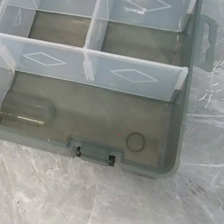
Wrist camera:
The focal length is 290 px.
**Question:** Tell me the distance from the camera to point (x=42, y=170).
**Answer:** about 23.6cm

**Question:** Tell me the distance from the camera to point (x=222, y=118).
**Answer:** about 24.8cm

**Question:** Tell me the distance from the camera to point (x=148, y=22).
**Answer:** about 26.6cm

**Question:** Tell me the distance from the camera to point (x=219, y=59).
**Answer:** about 26.5cm

**Question:** Tell me the distance from the camera to point (x=120, y=2).
**Answer:** about 24.8cm

**Question:** Tell me the distance from the camera to point (x=89, y=75).
**Answer:** about 23.9cm

**Question:** i need the depth for point (x=101, y=222)
**Answer:** about 22.3cm

